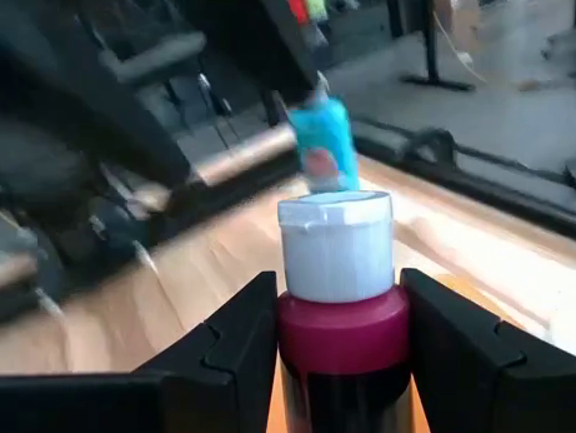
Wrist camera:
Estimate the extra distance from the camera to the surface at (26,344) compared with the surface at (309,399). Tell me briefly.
12.8 inches, approximately.
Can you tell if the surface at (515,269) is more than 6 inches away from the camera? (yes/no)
yes
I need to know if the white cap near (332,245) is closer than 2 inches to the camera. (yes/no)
no
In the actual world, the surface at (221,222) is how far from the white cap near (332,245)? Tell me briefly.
The distance is about 17.4 inches.
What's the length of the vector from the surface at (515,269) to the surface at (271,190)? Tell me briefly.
That's roughly 12.5 inches.
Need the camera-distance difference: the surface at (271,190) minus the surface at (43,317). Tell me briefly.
4.1 inches more distance.
